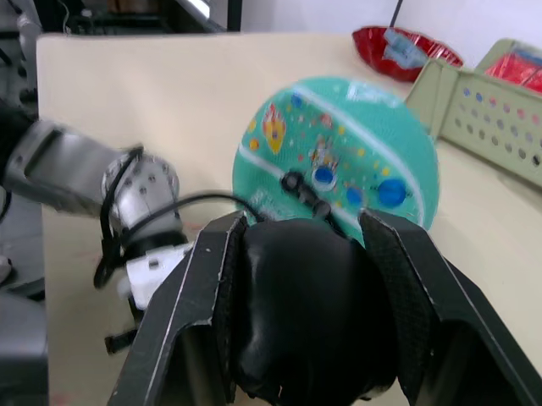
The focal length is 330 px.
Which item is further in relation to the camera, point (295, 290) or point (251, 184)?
point (251, 184)

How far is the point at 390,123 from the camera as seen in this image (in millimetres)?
228

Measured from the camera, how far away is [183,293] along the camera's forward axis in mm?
63

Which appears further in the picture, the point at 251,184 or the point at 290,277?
the point at 251,184

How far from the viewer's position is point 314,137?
0.743 ft

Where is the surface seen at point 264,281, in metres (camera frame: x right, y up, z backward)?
(-0.002, -0.018, -0.072)

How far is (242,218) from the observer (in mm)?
93

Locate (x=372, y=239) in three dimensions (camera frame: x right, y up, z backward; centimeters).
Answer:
(2.5, -1.0, -8.7)

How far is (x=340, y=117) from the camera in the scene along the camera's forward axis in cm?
22.2

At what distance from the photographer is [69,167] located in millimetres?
253

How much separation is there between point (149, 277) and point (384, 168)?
0.528 ft

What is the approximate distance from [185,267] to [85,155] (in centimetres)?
23.9

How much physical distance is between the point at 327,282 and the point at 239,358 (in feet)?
0.079

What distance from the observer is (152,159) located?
27.0 cm

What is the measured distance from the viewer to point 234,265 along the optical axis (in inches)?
2.95

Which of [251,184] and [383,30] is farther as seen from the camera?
[383,30]

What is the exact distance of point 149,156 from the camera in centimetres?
27.2

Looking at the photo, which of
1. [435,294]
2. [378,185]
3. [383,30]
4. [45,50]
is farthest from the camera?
[383,30]

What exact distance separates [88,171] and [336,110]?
196 millimetres

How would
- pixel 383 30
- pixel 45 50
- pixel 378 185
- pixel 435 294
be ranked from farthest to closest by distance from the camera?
pixel 383 30 → pixel 45 50 → pixel 378 185 → pixel 435 294

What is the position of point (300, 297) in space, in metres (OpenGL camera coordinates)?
(0.005, -0.021, -0.070)

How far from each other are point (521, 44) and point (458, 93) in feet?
0.810

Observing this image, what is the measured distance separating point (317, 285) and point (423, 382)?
2.6 centimetres
